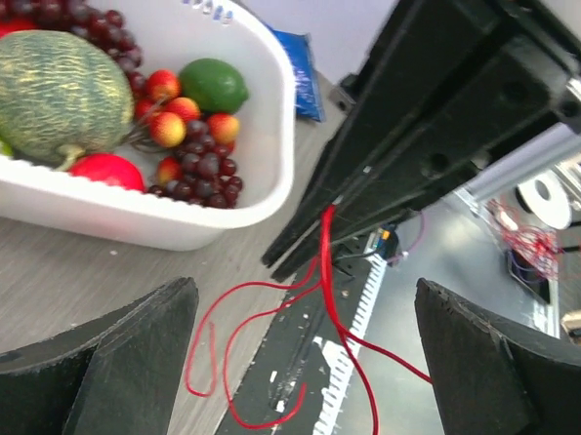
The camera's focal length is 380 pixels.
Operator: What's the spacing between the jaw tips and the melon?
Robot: approximately 30 centimetres
